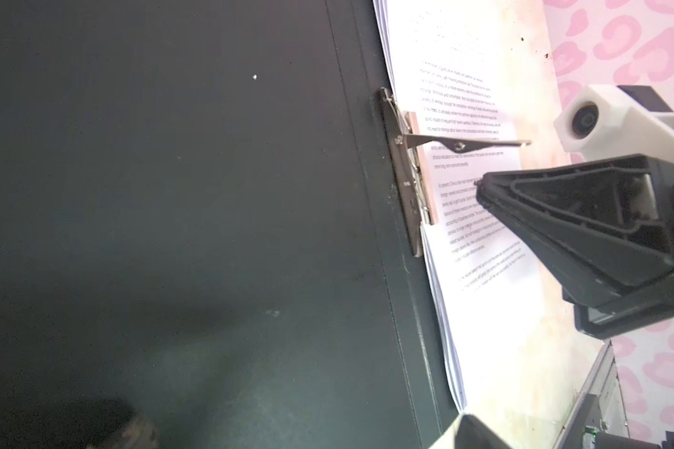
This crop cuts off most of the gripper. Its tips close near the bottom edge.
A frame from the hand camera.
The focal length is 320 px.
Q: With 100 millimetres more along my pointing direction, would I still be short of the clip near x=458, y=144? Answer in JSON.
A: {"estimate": true}
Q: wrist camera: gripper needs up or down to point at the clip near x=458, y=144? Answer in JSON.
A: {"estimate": "up"}
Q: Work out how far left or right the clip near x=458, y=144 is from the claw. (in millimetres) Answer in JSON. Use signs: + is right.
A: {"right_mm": 126}
